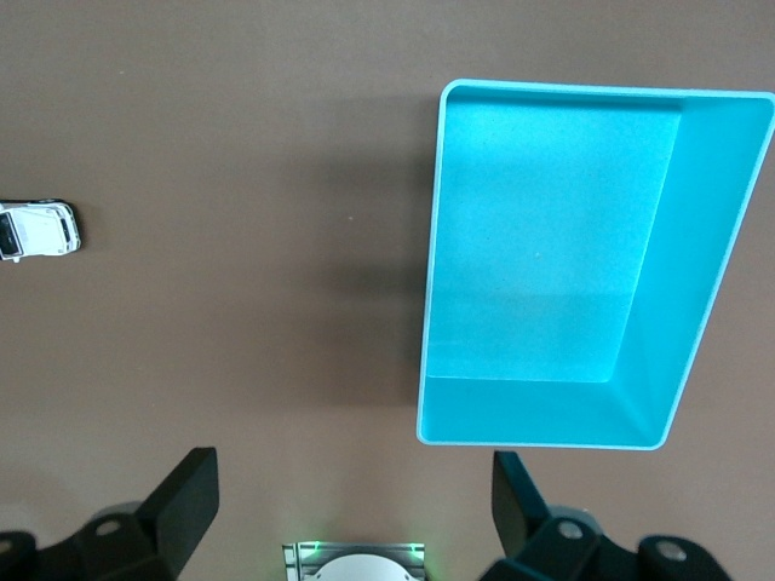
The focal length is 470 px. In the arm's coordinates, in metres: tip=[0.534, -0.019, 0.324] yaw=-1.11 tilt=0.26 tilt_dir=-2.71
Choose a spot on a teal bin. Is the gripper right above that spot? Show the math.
Teal bin: at (590, 205)
Going straight down, the gripper lands at: (378, 231)
Offset right in the picture: about 0.206 m
Offset up in the picture: about 0.026 m
Picture right, in the arm's axes = (cos(yaw), sin(yaw)) = (cos(-1.11), sin(-1.11)) = (0.445, -0.896)
Picture up, in the arm's axes = (-sin(yaw), cos(yaw)) = (0.896, 0.445)
Move = offset right * picture right + offset up * picture up = 0.206 * (0.445, -0.896) + 0.026 * (0.896, 0.445) = (0.115, -0.173) m
New position = tip + move = (0.534, -0.019) + (0.115, -0.173) = (0.649, -0.192) m
Distance to move = sqrt(0.115^2 + (-0.173)^2) = 0.208 m
Lined up (within 0.02 m)? 0.208 >= 0.02, so no
